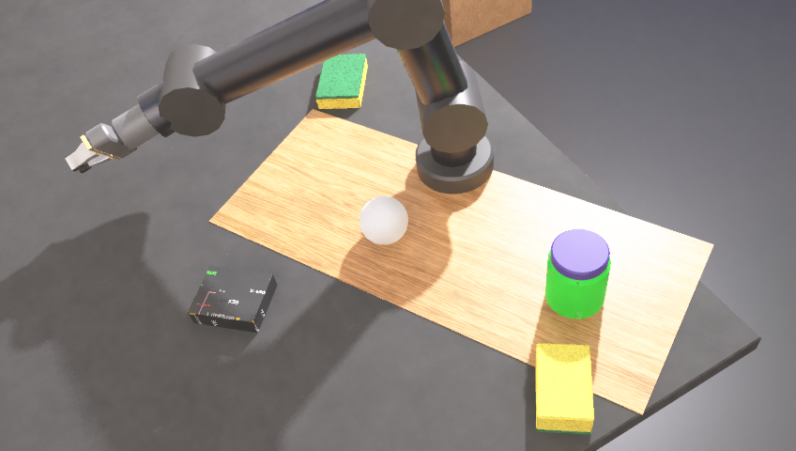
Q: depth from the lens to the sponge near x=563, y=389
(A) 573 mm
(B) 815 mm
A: (B)
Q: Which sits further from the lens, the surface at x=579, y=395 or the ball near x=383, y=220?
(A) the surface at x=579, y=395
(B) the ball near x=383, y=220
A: (B)
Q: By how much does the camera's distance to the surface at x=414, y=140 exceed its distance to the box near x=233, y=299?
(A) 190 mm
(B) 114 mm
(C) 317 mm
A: (A)
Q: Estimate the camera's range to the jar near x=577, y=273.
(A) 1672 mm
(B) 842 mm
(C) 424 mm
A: (B)
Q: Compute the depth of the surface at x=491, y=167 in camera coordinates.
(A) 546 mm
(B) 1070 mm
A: (B)
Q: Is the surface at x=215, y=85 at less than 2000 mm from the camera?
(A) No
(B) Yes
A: (B)
